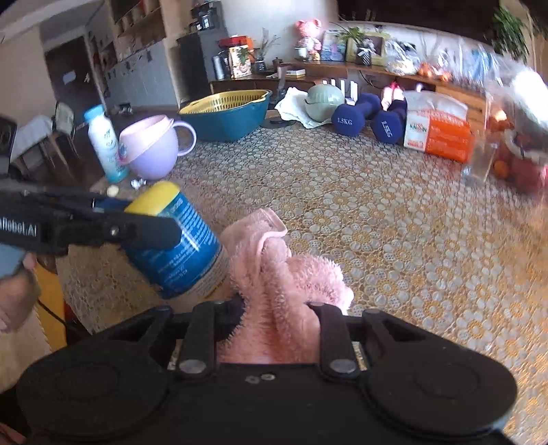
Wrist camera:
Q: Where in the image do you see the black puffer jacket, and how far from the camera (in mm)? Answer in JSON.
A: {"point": null, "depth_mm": null}
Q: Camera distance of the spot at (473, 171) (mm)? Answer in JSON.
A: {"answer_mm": 301}
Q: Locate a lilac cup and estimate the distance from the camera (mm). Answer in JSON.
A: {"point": [151, 151], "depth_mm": 351}
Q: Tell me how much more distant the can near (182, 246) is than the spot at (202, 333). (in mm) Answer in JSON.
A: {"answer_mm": 69}
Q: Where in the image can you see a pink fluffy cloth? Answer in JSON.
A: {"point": [277, 274]}
